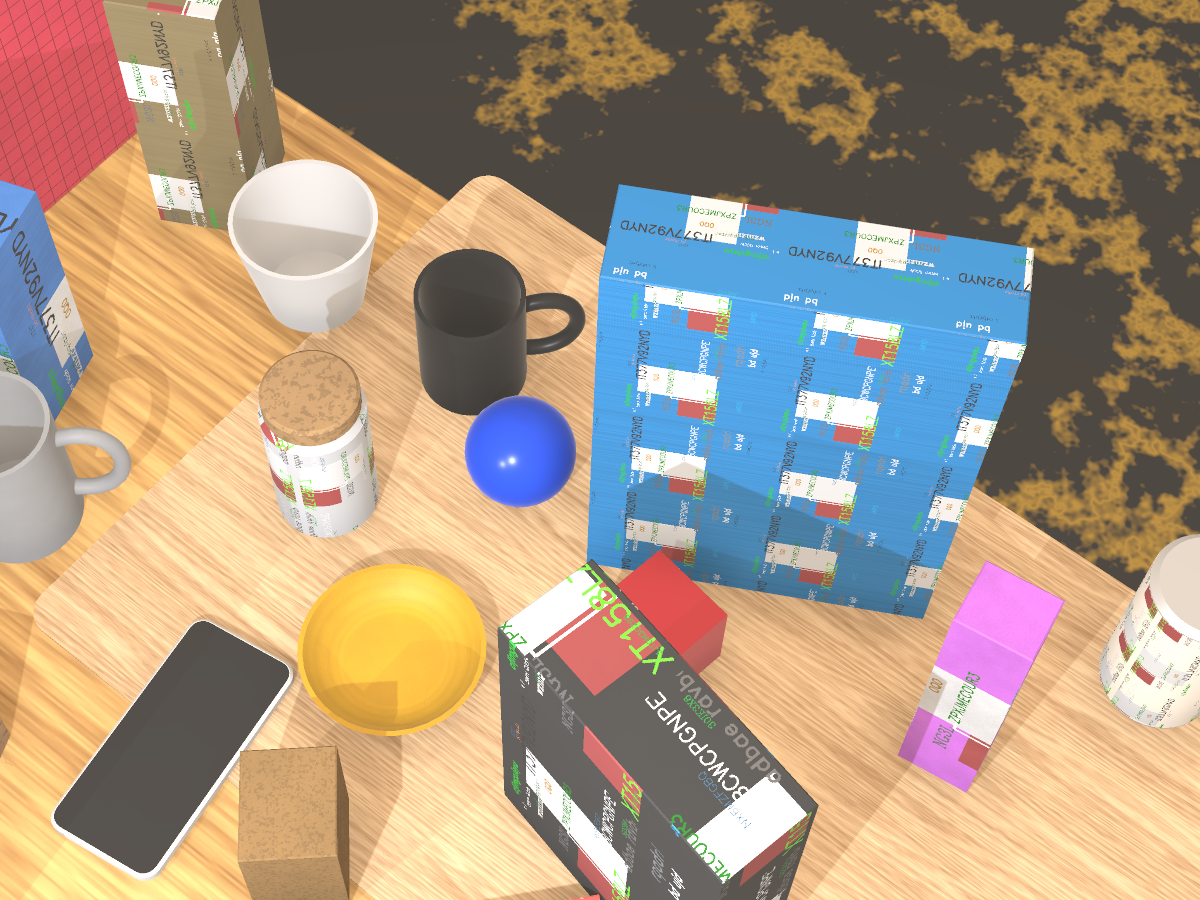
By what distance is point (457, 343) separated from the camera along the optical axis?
119.5 cm

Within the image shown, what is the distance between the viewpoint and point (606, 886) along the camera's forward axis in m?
1.069

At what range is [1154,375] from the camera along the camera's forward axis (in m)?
2.038

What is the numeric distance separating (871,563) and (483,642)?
8.89 inches

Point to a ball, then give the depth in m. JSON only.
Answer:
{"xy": [520, 451], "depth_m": 1.181}

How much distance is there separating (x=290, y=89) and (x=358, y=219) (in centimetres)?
96.4

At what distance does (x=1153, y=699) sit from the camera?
3.738ft

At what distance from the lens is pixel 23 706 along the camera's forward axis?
1162 mm

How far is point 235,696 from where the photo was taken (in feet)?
3.800

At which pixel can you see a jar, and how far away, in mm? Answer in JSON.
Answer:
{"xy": [318, 443], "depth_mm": 1123}

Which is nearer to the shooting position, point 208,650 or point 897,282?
point 897,282

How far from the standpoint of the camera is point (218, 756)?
114.0 centimetres

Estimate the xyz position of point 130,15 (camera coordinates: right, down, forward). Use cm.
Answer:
(-26.8, -24.8, 116.3)

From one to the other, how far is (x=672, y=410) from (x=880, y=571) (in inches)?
7.40

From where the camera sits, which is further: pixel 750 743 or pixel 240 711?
pixel 240 711

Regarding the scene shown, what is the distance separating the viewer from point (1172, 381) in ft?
6.678

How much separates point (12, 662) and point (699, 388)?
44.4 cm

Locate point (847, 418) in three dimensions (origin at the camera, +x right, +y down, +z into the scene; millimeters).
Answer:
(125, -16, 1027)
